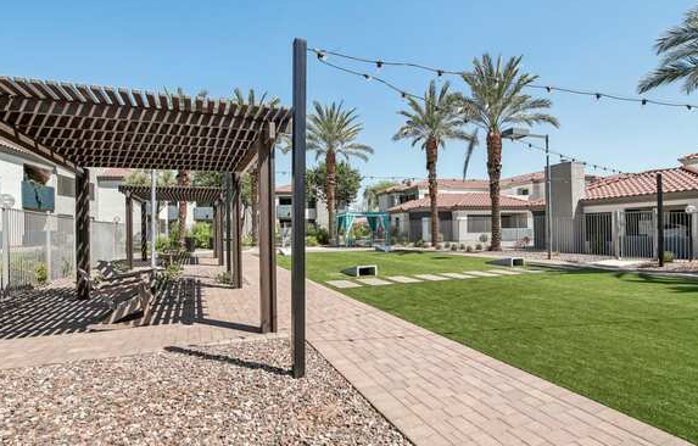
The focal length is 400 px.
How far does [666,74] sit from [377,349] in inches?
611

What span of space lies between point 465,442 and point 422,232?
33683mm

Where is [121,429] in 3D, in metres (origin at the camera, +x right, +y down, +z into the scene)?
(-1.88, 1.70, 3.28)

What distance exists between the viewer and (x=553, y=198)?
23.8 metres

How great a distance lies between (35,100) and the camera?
17.2 feet

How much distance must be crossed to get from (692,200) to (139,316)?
72.5 feet

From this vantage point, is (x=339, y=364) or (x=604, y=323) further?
(x=604, y=323)

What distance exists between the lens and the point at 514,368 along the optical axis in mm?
4584

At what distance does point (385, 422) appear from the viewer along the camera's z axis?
3.39m

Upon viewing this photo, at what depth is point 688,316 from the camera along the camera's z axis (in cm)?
695

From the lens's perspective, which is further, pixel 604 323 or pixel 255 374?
pixel 604 323

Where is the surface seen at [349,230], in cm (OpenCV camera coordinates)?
(1, 65, 3237)

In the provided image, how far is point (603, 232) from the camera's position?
21.2 meters

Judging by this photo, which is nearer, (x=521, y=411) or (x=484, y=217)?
(x=521, y=411)

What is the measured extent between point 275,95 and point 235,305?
26.0 meters

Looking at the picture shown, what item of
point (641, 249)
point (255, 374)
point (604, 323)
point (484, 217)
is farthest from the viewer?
point (484, 217)

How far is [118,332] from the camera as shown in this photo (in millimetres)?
6599

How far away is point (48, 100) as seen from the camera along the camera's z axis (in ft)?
17.4

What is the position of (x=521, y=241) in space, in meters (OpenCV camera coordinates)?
(14.00, 1.53, 32.13)

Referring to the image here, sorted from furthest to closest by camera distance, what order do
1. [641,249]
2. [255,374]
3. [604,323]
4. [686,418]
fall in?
[641,249] → [604,323] → [255,374] → [686,418]

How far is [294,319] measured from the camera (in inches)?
176

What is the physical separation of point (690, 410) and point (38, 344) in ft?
25.9

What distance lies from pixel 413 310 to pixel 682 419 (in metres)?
5.05
